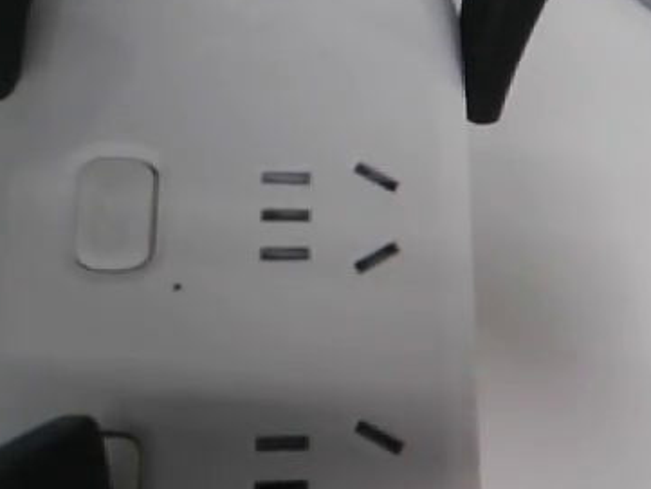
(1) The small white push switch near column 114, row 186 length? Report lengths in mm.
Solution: 19
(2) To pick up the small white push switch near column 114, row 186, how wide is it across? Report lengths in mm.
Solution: 12
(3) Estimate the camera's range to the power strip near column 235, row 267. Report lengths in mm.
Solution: 140
